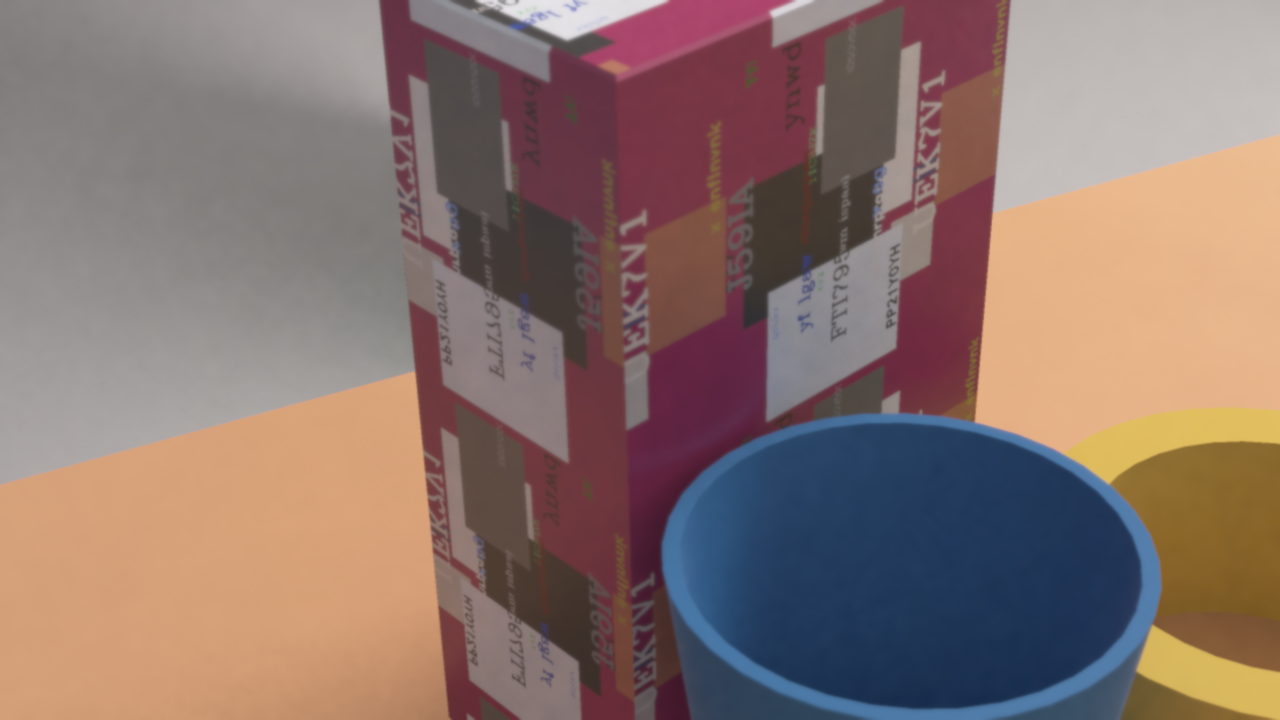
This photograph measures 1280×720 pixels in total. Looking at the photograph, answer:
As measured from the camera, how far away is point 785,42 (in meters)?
0.329

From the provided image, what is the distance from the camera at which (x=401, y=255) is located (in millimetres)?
1984

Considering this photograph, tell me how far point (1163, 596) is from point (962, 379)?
0.087 meters

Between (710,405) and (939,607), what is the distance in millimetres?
65

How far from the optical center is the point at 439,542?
407 mm

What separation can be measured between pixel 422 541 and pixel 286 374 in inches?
52.90

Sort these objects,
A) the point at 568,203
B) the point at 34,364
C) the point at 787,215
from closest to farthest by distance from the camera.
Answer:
the point at 568,203, the point at 787,215, the point at 34,364

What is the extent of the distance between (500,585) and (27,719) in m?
0.121

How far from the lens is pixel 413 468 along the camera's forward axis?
0.515 meters

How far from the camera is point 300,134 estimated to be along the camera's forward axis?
221.6 centimetres

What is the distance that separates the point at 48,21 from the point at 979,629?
231.6cm

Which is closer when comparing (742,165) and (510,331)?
(742,165)

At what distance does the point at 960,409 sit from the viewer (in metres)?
0.414

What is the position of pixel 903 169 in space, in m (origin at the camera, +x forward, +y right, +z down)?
(0.367, 0.048, -0.035)

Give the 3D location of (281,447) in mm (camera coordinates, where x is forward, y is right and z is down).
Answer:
(524, -94, 23)

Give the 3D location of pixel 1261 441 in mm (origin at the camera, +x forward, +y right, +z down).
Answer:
(435, 135, 18)

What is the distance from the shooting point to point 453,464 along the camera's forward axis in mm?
390

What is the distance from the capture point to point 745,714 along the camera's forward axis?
12.46 inches

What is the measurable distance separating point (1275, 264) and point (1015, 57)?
5.917 ft

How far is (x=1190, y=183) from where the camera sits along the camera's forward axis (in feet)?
2.089

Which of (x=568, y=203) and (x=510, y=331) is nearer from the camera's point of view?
(x=568, y=203)

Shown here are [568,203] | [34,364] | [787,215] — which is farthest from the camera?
[34,364]

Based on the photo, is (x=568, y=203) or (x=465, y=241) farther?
(x=465, y=241)
